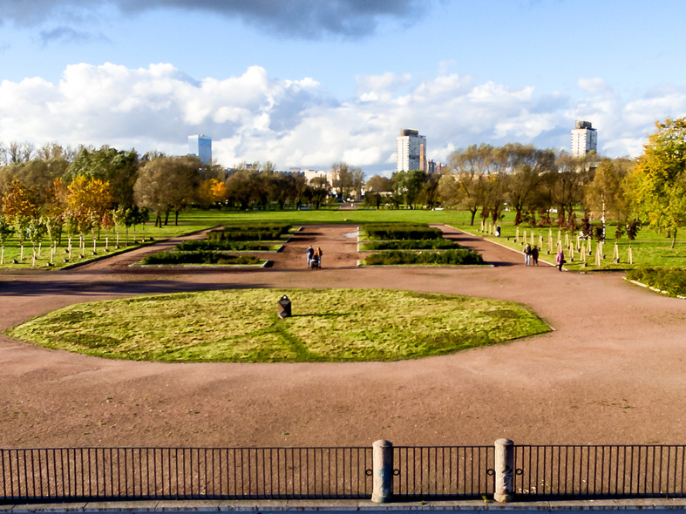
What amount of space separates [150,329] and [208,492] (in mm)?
14751

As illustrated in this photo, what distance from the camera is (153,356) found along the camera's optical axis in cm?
2028

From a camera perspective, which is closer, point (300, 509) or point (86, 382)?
point (300, 509)

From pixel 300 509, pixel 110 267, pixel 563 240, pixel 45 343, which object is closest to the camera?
pixel 300 509

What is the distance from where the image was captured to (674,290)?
3136cm

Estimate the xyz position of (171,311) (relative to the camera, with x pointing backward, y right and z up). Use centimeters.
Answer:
(-2769, -662, -215)

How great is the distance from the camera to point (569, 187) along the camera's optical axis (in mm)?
77056

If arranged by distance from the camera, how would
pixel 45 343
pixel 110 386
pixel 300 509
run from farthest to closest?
pixel 45 343 > pixel 110 386 > pixel 300 509

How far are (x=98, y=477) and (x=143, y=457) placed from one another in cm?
94

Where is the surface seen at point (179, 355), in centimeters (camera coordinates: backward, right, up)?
(-2048, -470, -284)

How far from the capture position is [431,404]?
1558 centimetres

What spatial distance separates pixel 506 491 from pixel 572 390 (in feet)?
24.5

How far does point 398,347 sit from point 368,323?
3846 millimetres

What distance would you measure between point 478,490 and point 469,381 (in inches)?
275

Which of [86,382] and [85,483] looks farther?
[86,382]

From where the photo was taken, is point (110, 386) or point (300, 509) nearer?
point (300, 509)

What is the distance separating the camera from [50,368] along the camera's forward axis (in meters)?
18.9

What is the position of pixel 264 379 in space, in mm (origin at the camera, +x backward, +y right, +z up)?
(-17763, -1952, -3063)

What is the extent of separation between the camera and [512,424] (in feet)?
46.2

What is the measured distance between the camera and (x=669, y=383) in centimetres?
1734

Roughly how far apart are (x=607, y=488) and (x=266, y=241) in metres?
46.7

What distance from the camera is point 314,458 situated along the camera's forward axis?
12.0 metres

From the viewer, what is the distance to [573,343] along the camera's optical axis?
72.4ft
